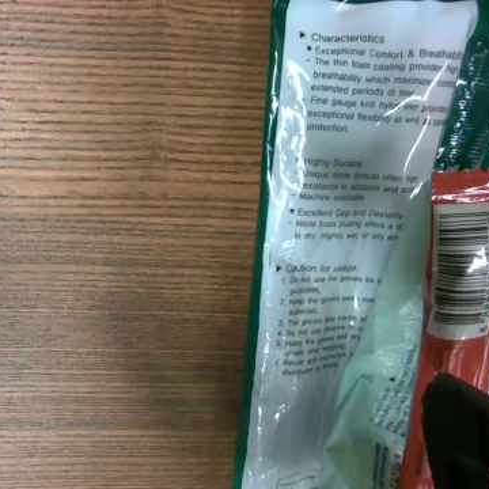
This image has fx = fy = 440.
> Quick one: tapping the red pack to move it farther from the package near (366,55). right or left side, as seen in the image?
Left
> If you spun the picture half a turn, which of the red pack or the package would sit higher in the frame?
The red pack
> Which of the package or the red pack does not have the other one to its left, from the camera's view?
The package
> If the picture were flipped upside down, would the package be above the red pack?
No
